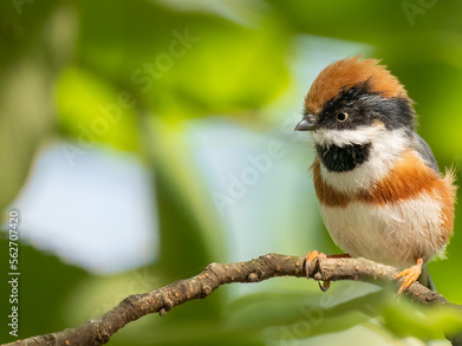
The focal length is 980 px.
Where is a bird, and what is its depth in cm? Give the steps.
Pixel: (376, 171)
Opposite edges: (338, 60), (411, 282)
Apparent size = sqrt((411 - 338)^2 + (282 - 60)^2) = 234 px
Physical size: about 6.0 cm
Depth = focal length * physical size / apparent size = 980 * 6.0 / 234 = 25.1 cm
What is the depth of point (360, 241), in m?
0.26
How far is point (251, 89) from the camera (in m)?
0.24
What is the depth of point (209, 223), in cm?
21.2
